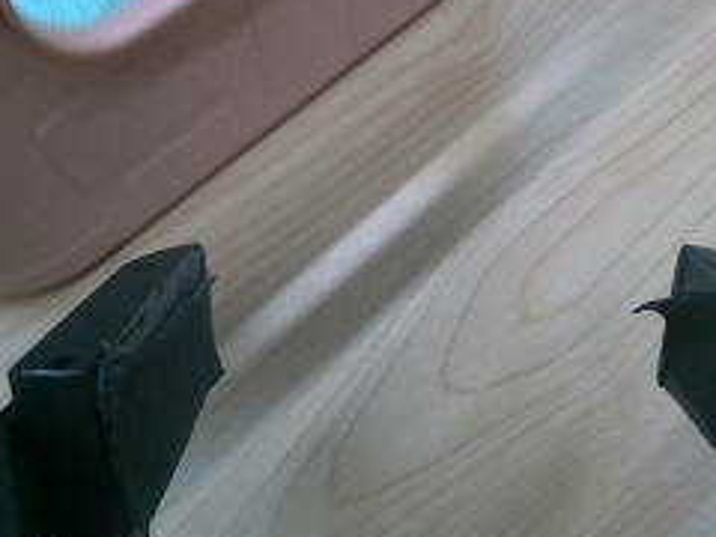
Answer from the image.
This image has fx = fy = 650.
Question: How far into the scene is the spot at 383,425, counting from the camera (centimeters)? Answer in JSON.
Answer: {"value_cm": 13}

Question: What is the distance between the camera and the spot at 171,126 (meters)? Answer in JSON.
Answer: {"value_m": 0.14}

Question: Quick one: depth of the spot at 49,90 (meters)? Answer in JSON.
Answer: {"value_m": 0.11}

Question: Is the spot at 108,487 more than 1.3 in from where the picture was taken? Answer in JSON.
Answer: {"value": true}

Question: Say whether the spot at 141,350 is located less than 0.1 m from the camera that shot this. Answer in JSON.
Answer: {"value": true}

